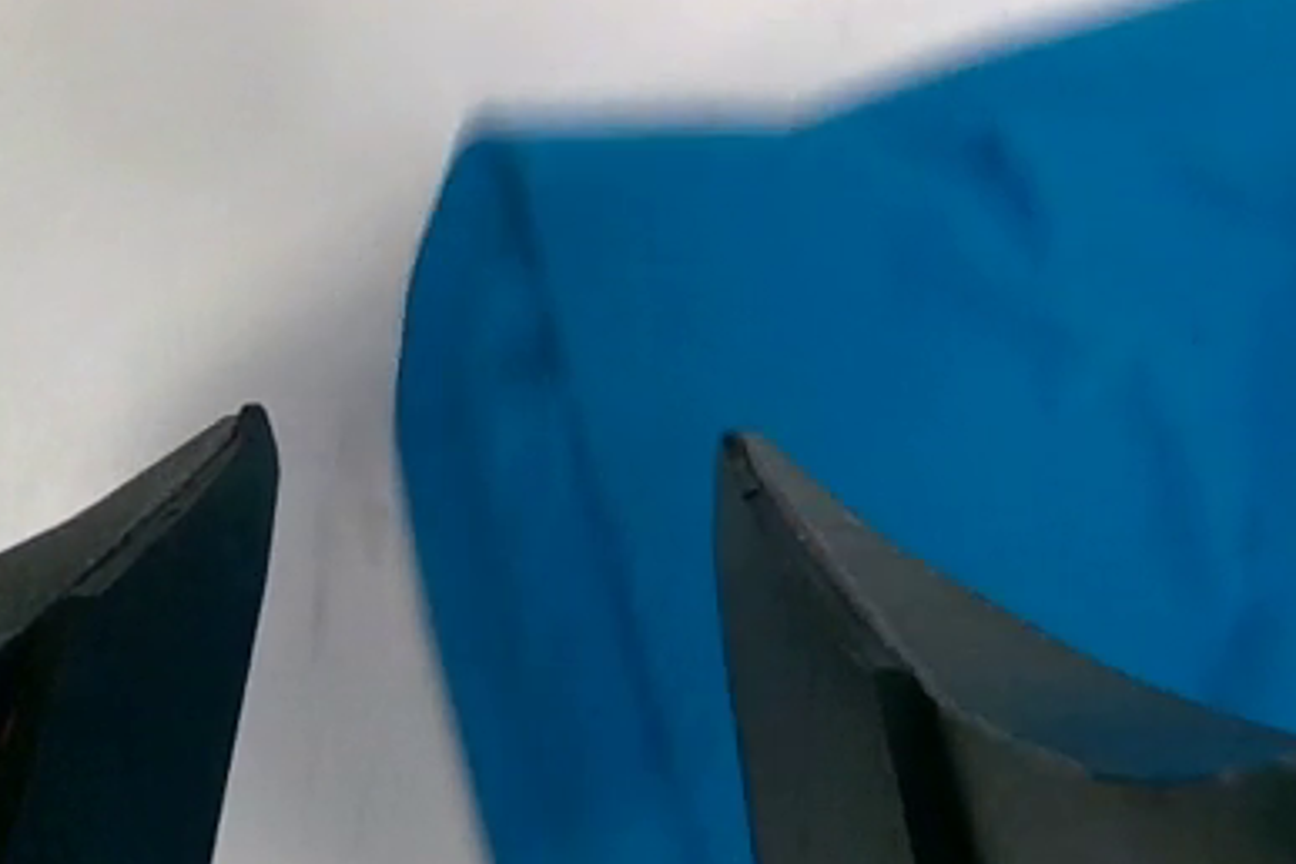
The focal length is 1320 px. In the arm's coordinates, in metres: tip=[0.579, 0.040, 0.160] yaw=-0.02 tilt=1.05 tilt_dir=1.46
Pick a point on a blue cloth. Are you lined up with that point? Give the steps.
Blue cloth: at (1193, 316)
Spot straight below the gripper: (422, 479)
Offset right in the picture ≈ 0.183 m
Offset up in the picture ≈ 0.041 m
Picture right, in the arm's axes = (cos(yaw), sin(yaw)) = (cos(-0.02), sin(-0.02)) = (1.000, -0.020)
Picture up, in the arm's axes = (-sin(yaw), cos(yaw)) = (0.020, 1.000)
Move = offset right × picture right + offset up × picture up = 0.183 × (1.000, -0.020) + 0.041 × (0.020, 1.000) = (0.184, 0.037) m
Goal = tip + move = (0.579, 0.040) + (0.184, 0.037) = (0.763, 0.077) m
Distance to move = √(0.184² + 0.037²) = 0.188 m
Lined up (within 0.02 m)? 0.188 ≥ 0.02, so no
